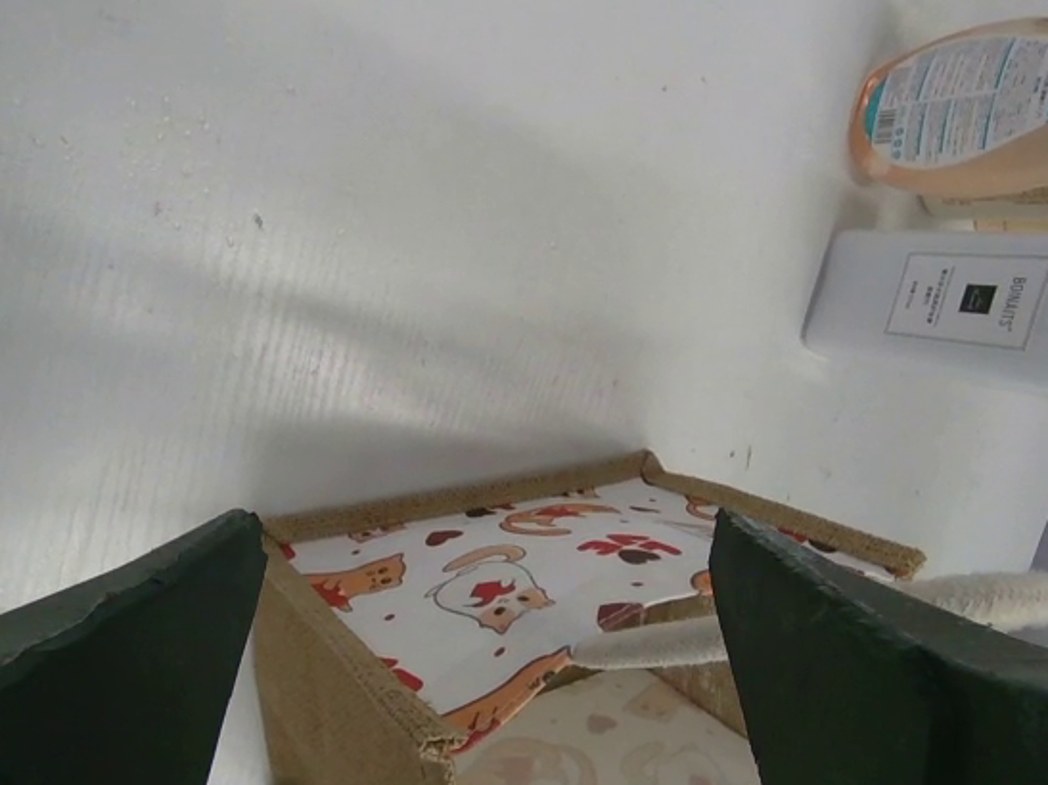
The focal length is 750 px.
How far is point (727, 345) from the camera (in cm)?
42.7
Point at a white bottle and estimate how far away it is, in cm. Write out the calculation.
Location: (999, 309)
Edge pixels: (951, 368), (954, 234)
Size in pixels = sqrt((954 - 951)^2 + (368 - 234)^2) = 134 px
Real size ≈ 7.2 cm
Depth = focal length * real size / size in pixels = 750 * 7.2 / 134 = 40.3 cm
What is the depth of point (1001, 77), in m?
0.373
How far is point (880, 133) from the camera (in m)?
0.423
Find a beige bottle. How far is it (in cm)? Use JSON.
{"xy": [978, 121], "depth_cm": 38.1}
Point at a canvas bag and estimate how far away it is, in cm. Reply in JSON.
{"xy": [361, 753], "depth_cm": 23.5}
